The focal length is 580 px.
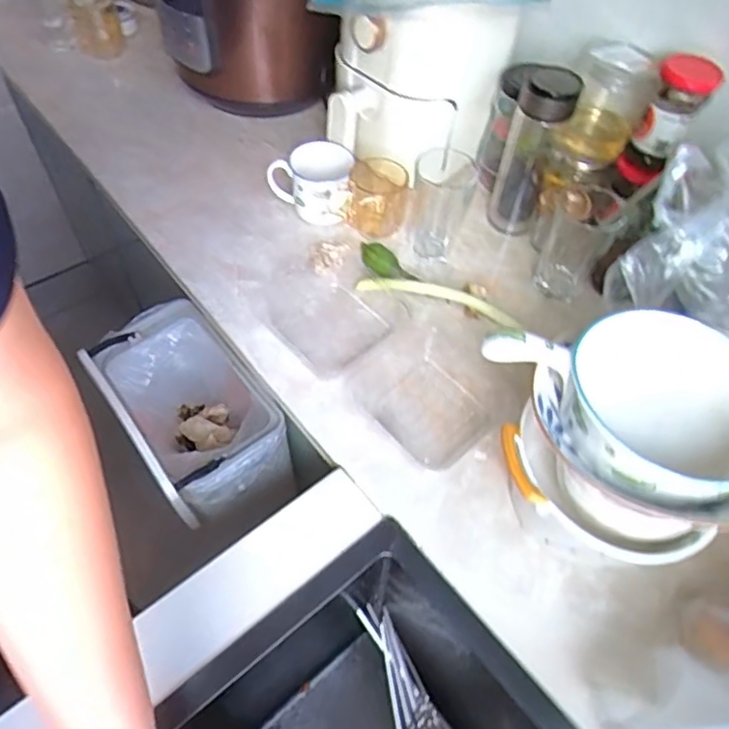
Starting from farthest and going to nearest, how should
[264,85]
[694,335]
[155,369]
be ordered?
[264,85]
[155,369]
[694,335]

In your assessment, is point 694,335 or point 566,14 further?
point 566,14

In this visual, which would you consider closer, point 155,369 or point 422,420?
point 422,420

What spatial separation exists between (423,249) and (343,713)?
0.536 metres

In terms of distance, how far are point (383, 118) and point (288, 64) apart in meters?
0.223

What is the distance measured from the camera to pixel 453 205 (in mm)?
768

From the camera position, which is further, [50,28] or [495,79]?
[50,28]

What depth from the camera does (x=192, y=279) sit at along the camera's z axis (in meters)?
0.686

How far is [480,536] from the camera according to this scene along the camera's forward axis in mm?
537

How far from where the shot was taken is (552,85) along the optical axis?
0.650 metres

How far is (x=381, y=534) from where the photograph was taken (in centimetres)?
52.6

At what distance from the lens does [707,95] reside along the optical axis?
0.579 meters

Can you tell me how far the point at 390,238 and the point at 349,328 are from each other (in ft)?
0.506

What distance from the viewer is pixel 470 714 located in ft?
1.934

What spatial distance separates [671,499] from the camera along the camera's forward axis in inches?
15.42

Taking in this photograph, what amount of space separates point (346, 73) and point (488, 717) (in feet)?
2.492

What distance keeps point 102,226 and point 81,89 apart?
25.8cm

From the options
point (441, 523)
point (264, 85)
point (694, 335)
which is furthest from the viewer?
point (264, 85)

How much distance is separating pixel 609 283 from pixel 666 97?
219 millimetres

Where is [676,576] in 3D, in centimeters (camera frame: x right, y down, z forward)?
(27.4, 18.7, 50.9)

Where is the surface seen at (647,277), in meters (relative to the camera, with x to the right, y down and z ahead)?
(0.238, -0.073, 0.488)

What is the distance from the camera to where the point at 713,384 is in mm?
443

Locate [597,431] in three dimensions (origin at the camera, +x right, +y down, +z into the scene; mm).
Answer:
(163, 47, 405)
